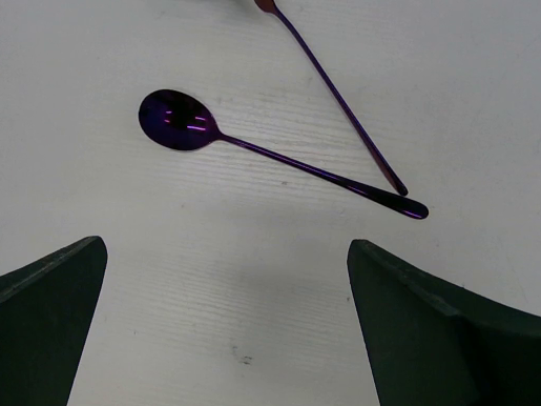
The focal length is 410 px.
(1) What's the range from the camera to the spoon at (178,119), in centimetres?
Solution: 27.0
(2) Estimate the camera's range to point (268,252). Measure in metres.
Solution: 0.292
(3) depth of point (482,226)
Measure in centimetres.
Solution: 28.6
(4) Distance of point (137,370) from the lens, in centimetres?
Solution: 29.7
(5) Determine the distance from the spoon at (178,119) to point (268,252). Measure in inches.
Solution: 4.4
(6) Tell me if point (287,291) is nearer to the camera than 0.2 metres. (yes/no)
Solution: no
